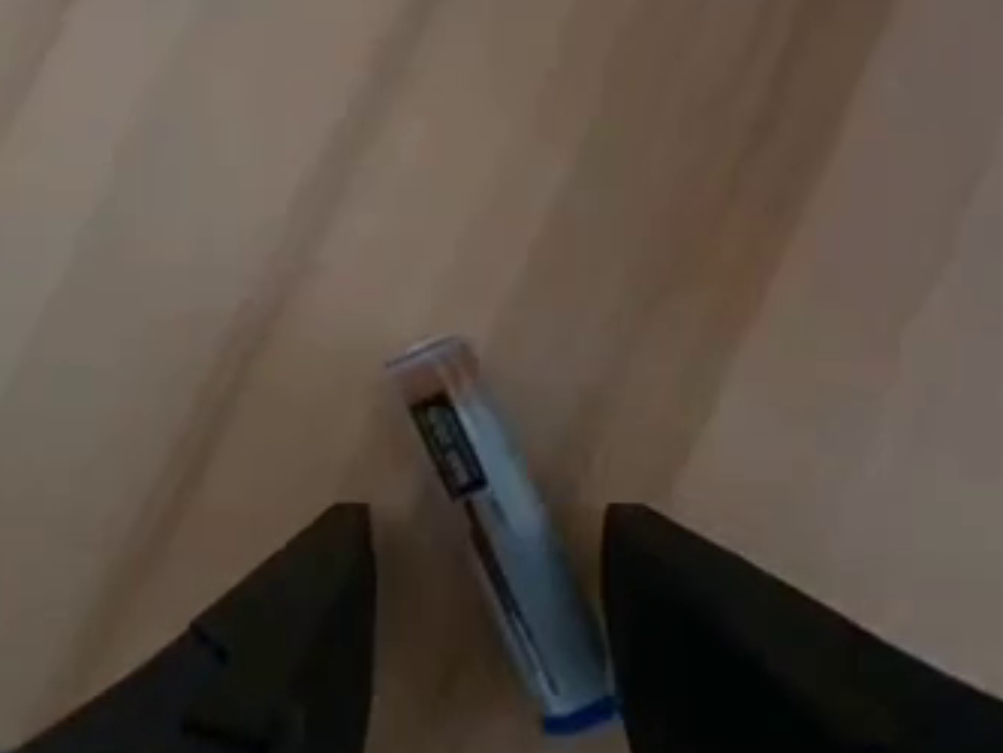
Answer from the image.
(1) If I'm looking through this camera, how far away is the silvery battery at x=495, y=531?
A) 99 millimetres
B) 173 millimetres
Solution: A
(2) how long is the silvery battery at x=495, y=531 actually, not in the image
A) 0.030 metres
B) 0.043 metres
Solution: B
